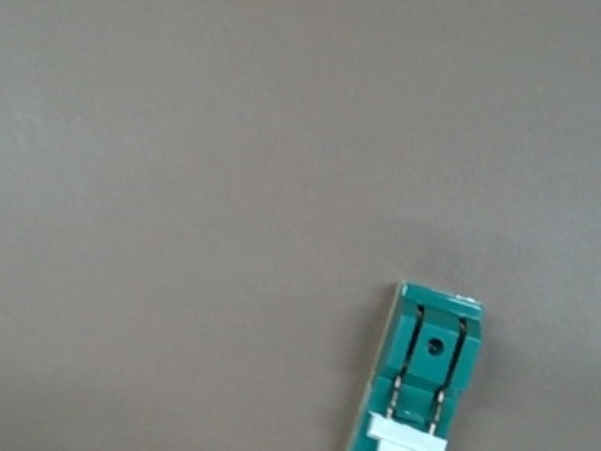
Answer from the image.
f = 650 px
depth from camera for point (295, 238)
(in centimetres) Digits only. 38.8
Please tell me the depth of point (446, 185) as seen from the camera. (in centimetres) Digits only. 38.9
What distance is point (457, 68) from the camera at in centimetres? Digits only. 39.9
